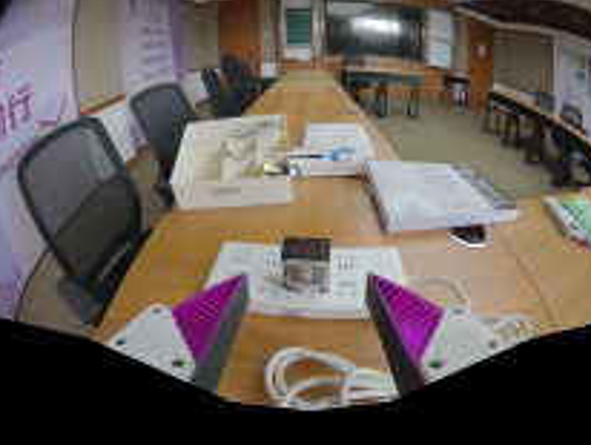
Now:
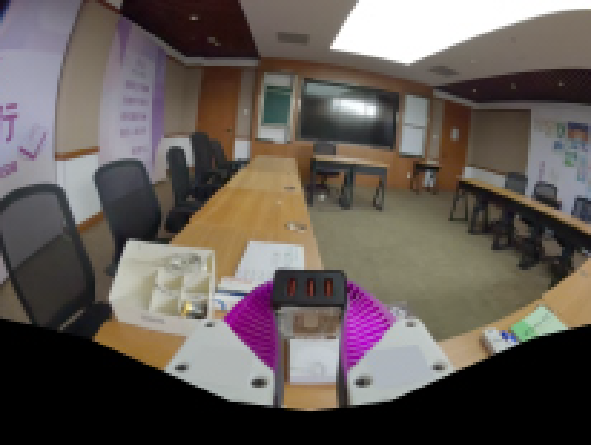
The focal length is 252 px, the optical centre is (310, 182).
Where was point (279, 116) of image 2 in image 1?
[303, 35]
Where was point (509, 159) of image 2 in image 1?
[535, 80]
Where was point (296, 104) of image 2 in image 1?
[319, 24]
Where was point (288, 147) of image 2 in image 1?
[316, 63]
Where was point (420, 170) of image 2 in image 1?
[450, 83]
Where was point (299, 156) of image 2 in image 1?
[330, 68]
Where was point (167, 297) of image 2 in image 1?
[241, 163]
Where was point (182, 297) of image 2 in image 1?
[258, 160]
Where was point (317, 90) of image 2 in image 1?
[338, 9]
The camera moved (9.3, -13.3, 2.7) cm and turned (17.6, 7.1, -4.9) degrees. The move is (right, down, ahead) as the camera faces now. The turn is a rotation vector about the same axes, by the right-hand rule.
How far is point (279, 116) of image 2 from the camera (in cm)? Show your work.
In image 1: (303, 35)
Lens distortion: too large to triangulate
Estimated depth ≈ 526.3 cm
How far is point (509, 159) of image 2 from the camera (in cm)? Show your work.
In image 1: (535, 80)
Lens distortion: too large to triangulate
Estimated depth ≈ 462.5 cm
